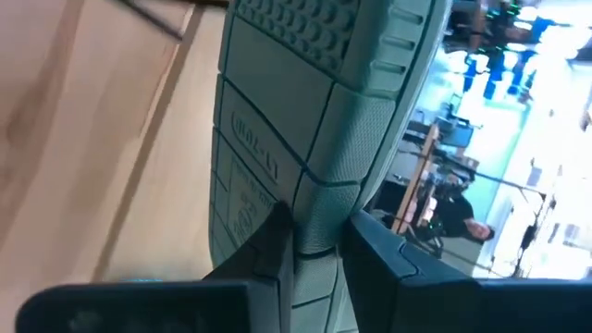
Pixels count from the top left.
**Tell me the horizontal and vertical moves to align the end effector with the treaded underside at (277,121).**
1.6cm left; 3.4cm up

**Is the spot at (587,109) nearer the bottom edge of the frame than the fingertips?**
no

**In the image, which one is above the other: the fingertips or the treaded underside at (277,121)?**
the treaded underside at (277,121)

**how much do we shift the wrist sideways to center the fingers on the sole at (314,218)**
0.4cm left

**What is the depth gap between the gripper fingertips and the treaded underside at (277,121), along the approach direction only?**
0.7cm

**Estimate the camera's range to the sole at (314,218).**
9.0cm

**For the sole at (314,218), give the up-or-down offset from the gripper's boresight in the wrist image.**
1.0cm up

